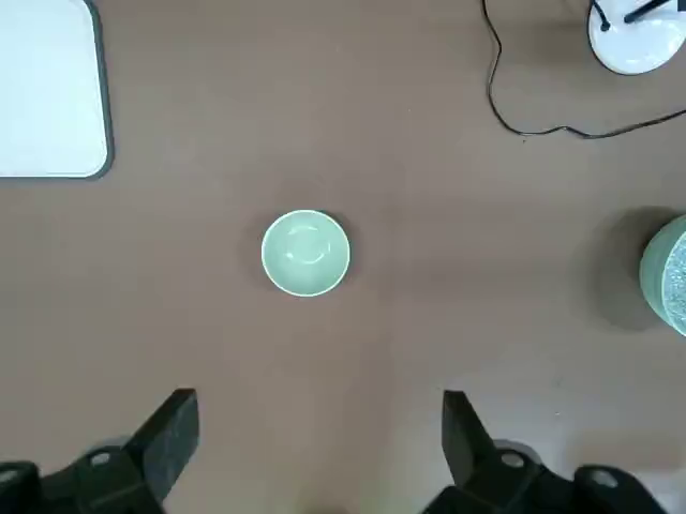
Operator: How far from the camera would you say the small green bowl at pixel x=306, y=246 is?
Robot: about 598 mm
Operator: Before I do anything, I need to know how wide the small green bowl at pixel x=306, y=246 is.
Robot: about 122 mm
